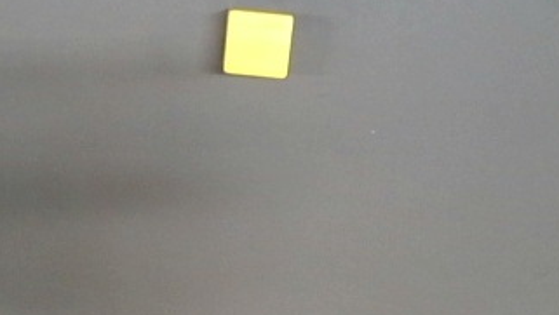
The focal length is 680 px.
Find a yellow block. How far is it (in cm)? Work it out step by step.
Pixel: (260, 37)
Edge pixels: (225, 40), (289, 46)
Apparent size = √((289 - 225)² + (46 - 40)²) = 64 px
True size ≈ 5.0 cm
Depth = focal length · true size / apparent size = 680 · 5.0 / 64 = 53.1 cm
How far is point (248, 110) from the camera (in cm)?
58.3
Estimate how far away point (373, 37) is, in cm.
56.8
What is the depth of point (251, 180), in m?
0.60
